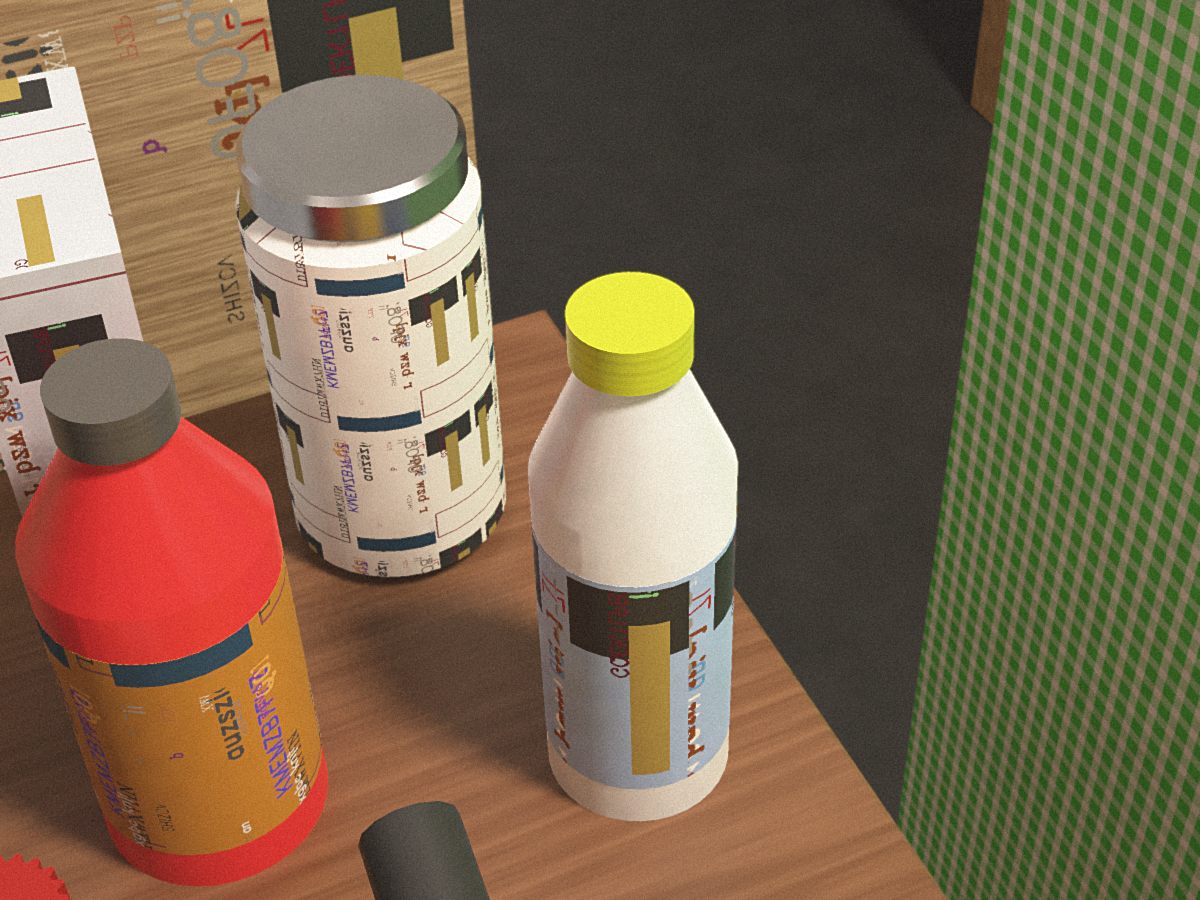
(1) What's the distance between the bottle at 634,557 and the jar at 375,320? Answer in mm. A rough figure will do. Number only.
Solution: 115
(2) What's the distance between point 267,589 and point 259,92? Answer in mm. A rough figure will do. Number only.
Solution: 293
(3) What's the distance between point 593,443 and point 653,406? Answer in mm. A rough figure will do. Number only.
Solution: 17
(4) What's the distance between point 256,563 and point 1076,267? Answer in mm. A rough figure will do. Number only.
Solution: 392
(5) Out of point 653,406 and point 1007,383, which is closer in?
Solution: point 653,406
